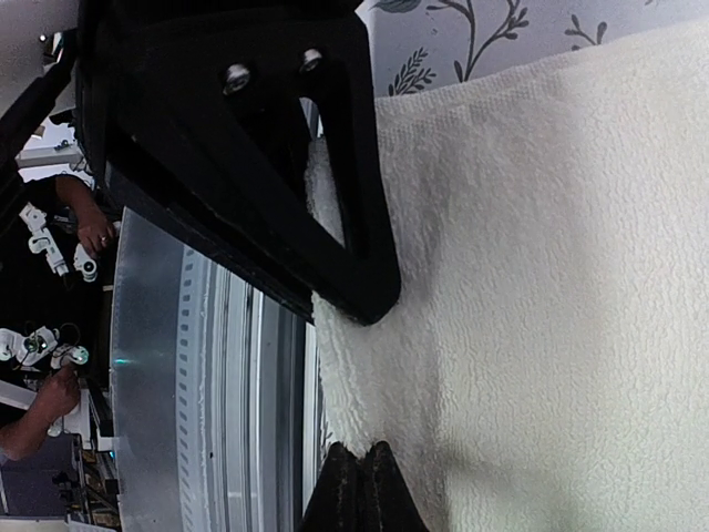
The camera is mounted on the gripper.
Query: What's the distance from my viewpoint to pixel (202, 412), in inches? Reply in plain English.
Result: The depth of pixel (202, 412) is 8.4 inches.
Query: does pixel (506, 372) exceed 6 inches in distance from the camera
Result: Nope
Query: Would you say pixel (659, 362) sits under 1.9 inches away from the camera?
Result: Nope
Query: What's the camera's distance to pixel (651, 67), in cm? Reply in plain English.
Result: The depth of pixel (651, 67) is 6.9 centimeters.
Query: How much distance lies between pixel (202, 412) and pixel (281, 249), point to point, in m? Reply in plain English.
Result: A straight line from pixel (202, 412) to pixel (281, 249) would be 0.188 meters long.
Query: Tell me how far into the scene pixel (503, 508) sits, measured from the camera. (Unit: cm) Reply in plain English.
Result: From where the picture was taken, pixel (503, 508) is about 8.2 centimeters away.
